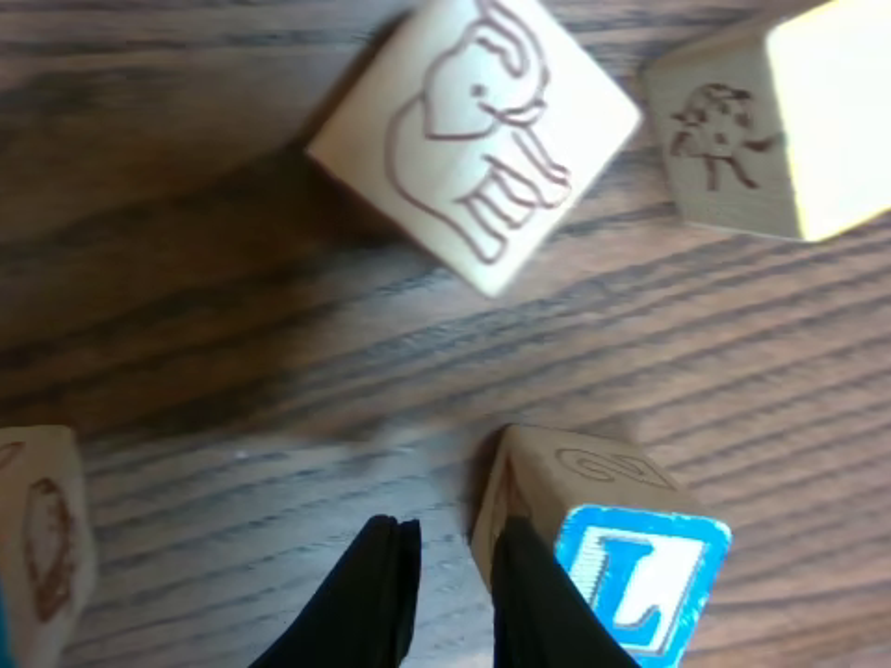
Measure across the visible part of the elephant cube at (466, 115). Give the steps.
Physical size ≈ 3.0 cm
Endpoints: (383, 47), (574, 203)
Size in pixels = √((574 - 383)² + (203 - 47)²) = 247 px
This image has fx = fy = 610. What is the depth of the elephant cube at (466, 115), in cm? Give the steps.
Depth = focal length × physical size / size in pixels = 610 × 3.0 / 247 = 7.4 cm
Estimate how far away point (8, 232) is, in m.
0.09
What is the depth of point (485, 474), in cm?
12.0
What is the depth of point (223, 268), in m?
0.10
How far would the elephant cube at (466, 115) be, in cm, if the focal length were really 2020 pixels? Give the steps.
Depth = focal length × physical size / size in pixels = 2020 × 3.0 / 247 = 24.5 cm
